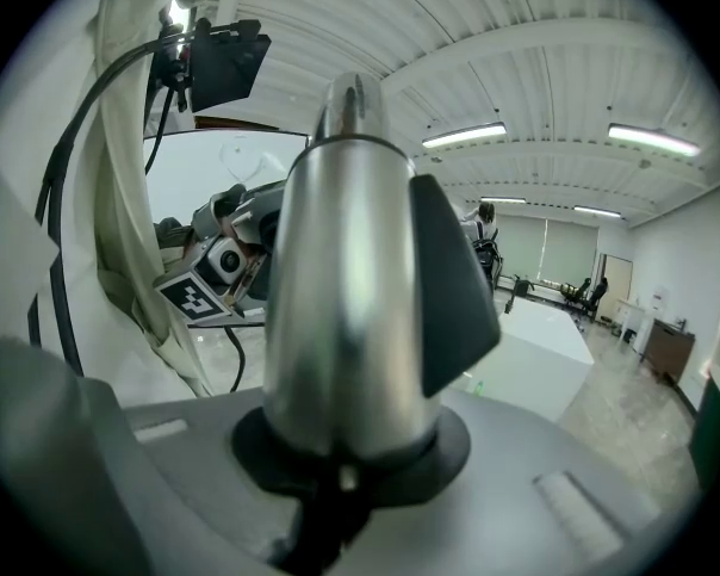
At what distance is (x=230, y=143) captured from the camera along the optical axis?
0.720 metres

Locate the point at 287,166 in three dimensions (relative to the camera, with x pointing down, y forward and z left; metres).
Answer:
(-0.733, 0.908, 0.432)

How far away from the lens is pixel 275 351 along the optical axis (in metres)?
0.063

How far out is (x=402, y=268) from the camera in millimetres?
61

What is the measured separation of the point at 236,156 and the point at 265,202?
1129 millimetres

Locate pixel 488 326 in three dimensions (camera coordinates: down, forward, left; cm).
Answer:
(1.5, 6.0, -4.9)

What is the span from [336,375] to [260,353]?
1595 mm

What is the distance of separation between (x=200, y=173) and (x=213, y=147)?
17.3 centimetres

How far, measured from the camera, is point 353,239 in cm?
6.0

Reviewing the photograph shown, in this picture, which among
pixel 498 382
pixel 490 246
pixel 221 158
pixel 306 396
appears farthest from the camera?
pixel 490 246

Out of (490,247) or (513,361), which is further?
(490,247)

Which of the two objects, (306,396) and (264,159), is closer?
(306,396)

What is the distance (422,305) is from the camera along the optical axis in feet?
0.209

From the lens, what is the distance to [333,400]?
0.058 metres

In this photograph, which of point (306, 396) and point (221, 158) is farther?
point (221, 158)

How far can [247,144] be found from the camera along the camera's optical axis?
76.4 cm

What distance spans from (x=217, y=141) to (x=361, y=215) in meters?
1.314

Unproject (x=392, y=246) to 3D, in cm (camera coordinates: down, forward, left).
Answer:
(-1.4, 6.1, -1.1)

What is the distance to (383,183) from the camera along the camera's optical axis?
6.1cm

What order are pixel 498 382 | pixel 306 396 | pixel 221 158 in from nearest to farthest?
1. pixel 306 396
2. pixel 221 158
3. pixel 498 382

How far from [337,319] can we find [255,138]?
1.286m

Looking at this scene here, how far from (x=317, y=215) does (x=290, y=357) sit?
0.173 feet

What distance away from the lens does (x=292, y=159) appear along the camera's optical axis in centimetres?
90.6
